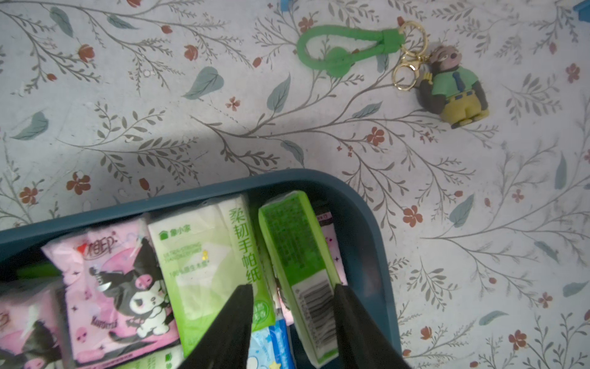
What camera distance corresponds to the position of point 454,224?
19.4cm

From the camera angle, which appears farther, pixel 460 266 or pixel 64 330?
pixel 460 266

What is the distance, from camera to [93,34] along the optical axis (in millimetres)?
159

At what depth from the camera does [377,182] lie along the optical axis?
185mm

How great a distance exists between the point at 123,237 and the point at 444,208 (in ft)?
0.80

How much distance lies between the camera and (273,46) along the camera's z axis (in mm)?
173

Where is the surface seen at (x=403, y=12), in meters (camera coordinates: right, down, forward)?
(0.099, -0.139, 0.183)

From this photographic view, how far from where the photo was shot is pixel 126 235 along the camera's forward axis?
0.11 meters

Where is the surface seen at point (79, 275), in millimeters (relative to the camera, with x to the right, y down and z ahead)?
(-110, 45, 106)

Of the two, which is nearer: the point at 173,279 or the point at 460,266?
the point at 173,279

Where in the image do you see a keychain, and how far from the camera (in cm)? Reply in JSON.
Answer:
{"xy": [453, 91], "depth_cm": 17.0}

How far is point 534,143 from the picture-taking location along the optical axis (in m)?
0.20

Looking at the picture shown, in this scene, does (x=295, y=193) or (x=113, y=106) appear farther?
(x=113, y=106)

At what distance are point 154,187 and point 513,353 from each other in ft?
1.20

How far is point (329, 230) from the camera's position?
0.15 meters

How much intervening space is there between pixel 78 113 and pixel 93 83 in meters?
0.03

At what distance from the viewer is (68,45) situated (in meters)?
0.16

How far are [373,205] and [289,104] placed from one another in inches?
4.38
